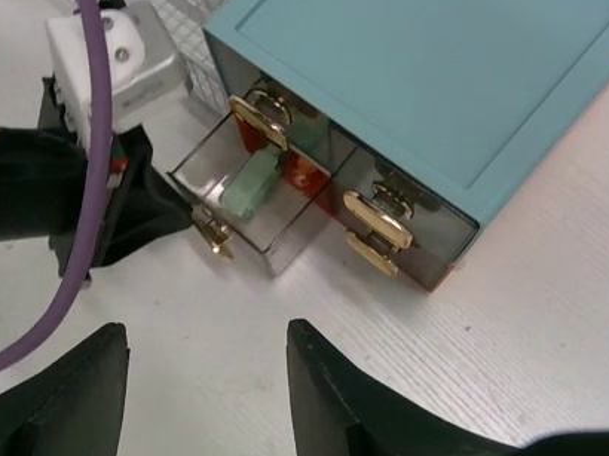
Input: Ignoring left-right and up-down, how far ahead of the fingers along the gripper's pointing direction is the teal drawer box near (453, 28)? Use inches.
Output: 6.6 in.
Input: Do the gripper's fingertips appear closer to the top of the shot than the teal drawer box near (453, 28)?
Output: No.
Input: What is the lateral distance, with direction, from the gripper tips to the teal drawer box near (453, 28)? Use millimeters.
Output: 109 mm to the right.
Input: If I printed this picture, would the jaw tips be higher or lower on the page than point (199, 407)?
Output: Higher.
